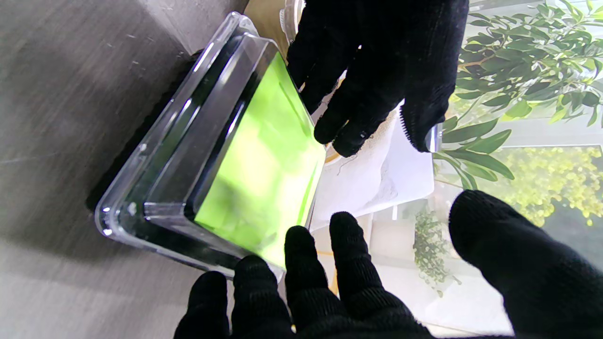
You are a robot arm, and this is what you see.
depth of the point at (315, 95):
20.1 cm
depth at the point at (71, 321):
12.6 cm
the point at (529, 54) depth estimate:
41.5 cm
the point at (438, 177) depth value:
38.3 cm
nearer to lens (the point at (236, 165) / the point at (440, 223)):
the point at (236, 165)
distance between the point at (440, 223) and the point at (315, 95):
27.3 cm
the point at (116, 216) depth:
11.7 cm
